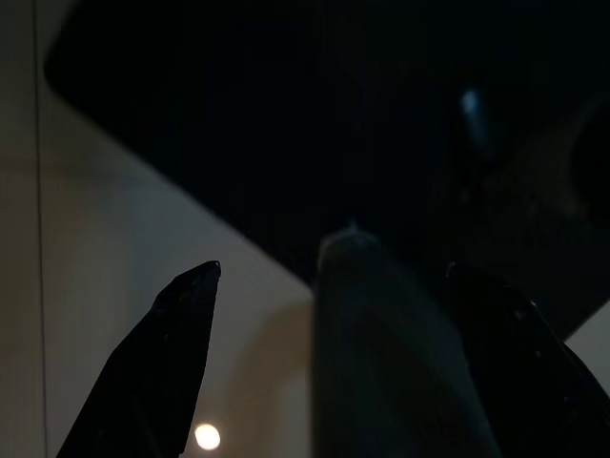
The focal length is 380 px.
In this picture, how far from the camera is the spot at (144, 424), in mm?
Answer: Its depth is about 65 mm.
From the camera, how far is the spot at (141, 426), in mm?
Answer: I'd estimate 65 mm.
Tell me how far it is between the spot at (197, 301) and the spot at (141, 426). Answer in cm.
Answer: Just about 3.2 cm.
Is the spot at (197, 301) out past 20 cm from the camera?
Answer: No
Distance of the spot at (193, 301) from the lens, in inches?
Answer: The depth is 3.5 in.
